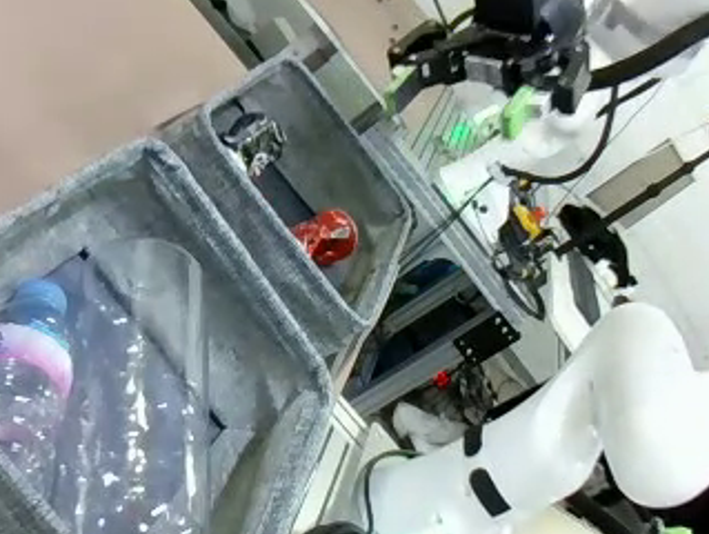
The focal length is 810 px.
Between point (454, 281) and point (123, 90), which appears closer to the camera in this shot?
point (123, 90)

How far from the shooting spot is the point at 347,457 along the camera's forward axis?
3.016 ft

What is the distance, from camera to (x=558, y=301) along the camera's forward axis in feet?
6.859

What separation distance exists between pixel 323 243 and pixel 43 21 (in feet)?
1.098

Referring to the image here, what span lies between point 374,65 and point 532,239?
67.6 centimetres

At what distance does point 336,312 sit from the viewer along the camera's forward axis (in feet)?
2.019

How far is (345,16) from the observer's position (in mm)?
1830

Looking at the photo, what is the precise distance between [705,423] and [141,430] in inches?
19.36

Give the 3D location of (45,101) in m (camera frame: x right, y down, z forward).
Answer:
(-0.240, -0.135, 0.596)

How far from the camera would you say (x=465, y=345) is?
2.100m

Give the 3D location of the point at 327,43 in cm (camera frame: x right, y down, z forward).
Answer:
(-5.1, -47.8, 167.9)

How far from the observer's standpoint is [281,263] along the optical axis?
60.3 centimetres

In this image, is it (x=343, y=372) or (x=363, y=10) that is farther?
(x=363, y=10)

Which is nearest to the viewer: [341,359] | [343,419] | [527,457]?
[341,359]

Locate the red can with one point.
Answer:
(323, 232)

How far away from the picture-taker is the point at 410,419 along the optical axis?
7.620ft

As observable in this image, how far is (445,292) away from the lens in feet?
7.740

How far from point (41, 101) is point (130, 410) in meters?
0.267
